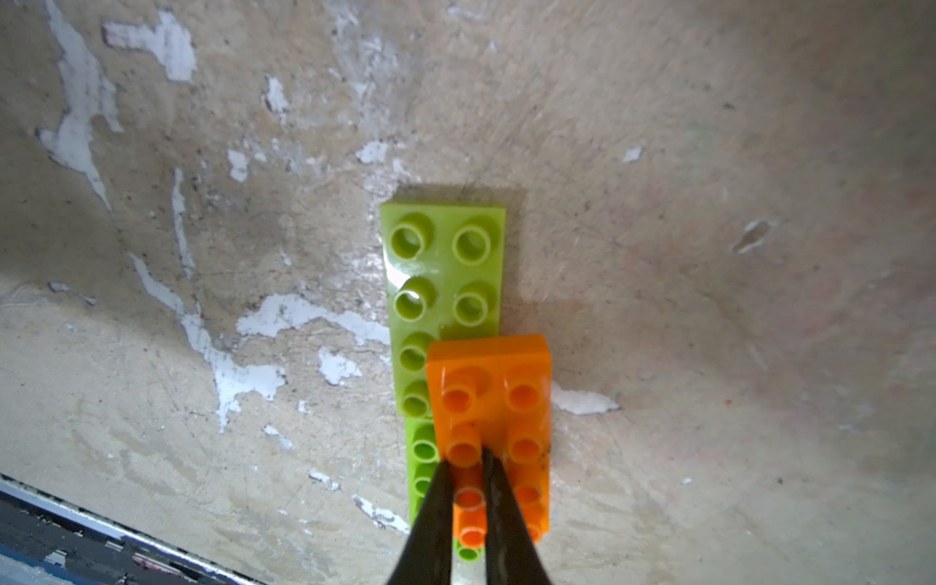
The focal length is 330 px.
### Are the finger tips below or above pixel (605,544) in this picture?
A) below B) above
B

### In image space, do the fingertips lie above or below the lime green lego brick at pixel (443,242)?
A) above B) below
B

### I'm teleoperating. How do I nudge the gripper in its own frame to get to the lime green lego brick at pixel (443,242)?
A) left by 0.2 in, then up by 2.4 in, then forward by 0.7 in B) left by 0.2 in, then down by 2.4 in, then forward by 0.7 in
A

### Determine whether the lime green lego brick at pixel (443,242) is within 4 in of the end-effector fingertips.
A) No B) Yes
B

